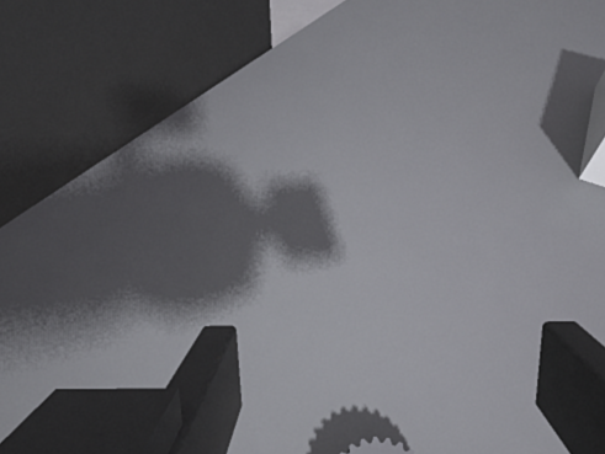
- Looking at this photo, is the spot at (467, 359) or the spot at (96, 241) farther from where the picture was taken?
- The spot at (96, 241)
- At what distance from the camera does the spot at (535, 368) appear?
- Around 21.3 cm
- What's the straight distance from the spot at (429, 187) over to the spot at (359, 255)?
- Around 7.4 cm
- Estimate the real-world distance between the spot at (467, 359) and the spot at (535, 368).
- Around 3.2 cm
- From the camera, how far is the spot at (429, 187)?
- Around 29.2 cm
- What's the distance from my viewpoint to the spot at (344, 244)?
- Around 26.2 cm
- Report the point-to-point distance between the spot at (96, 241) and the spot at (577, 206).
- Around 29.0 cm
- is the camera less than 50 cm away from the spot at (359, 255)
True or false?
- True
